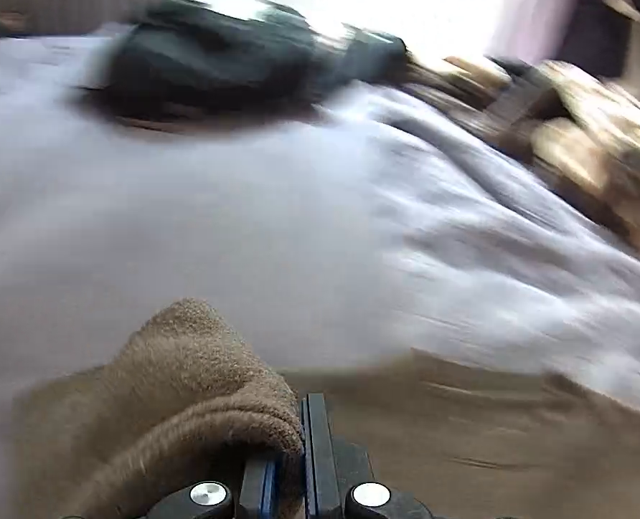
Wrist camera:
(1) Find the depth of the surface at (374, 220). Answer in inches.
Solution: 18 inches
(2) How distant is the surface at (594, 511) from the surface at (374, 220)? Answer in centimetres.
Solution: 34 centimetres
